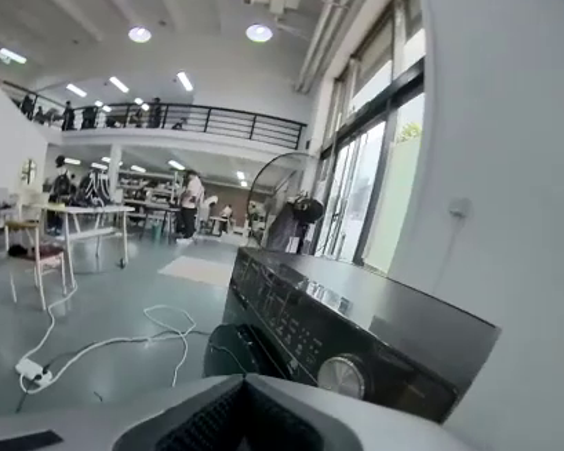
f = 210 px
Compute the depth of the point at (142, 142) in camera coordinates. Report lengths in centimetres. Roughly 525 cm.
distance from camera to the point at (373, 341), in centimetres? It's about 19 cm away.
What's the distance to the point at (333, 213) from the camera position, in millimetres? Its depth is about 3349 mm.
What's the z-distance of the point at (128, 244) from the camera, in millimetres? About 3268 mm.
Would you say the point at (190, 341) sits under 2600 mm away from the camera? Yes
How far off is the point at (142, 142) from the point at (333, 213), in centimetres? That's roughly 561 cm.
